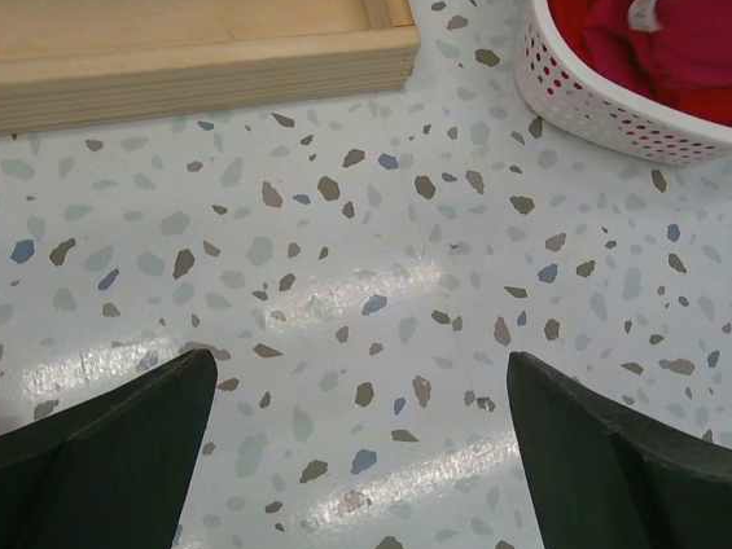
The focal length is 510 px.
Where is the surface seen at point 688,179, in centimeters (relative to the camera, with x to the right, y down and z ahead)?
(27.4, -8.1, 41.5)

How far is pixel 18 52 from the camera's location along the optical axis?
1.136 ft

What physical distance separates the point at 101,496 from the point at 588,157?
411 mm

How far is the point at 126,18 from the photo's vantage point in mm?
363

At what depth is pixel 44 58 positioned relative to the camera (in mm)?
299

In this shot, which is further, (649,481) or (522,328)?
(522,328)

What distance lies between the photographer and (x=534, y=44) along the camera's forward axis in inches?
13.80

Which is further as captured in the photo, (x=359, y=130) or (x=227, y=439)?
(x=359, y=130)

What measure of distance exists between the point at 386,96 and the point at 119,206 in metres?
0.206

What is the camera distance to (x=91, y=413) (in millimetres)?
96

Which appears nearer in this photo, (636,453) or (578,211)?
(636,453)

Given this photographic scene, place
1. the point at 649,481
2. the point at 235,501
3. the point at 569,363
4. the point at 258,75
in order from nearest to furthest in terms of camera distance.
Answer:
the point at 649,481, the point at 235,501, the point at 258,75, the point at 569,363

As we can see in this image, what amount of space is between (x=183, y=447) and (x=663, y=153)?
15.74 inches

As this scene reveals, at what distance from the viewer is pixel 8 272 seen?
0.319m

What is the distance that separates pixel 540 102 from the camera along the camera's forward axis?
0.380 meters

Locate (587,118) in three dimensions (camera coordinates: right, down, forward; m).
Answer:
(0.162, -0.114, 0.362)

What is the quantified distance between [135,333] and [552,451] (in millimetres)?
283

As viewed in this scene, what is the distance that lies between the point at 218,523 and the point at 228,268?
158mm

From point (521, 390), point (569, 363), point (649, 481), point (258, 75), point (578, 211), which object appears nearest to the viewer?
point (649, 481)

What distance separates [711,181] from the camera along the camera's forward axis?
41.8cm

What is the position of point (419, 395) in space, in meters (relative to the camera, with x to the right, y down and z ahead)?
(0.036, 0.082, 0.340)

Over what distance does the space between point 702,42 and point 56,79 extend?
397 mm

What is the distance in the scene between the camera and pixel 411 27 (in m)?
0.342
